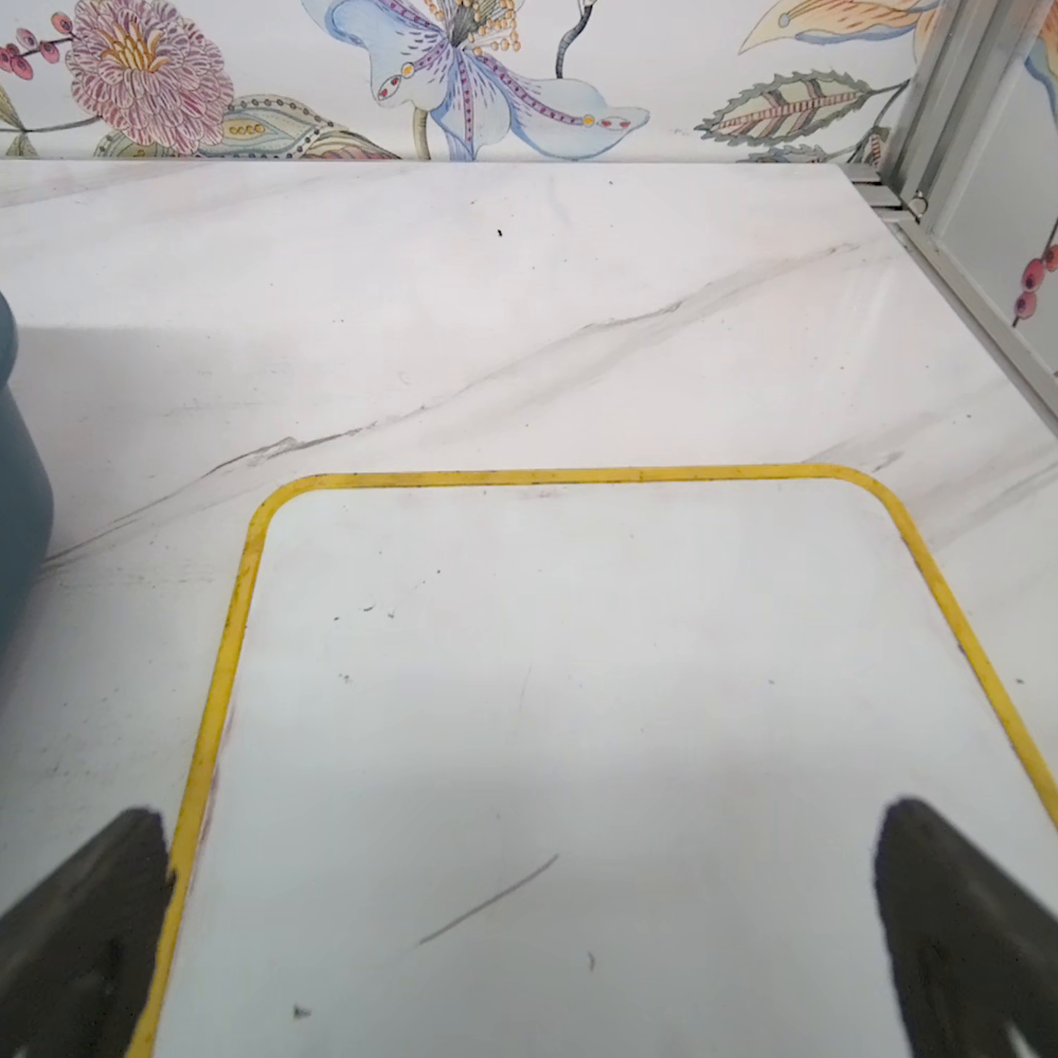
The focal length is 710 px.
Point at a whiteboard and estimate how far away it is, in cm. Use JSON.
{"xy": [588, 711], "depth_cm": 19.6}
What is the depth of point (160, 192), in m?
0.377
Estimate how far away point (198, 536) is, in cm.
23.2
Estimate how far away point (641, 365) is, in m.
0.302
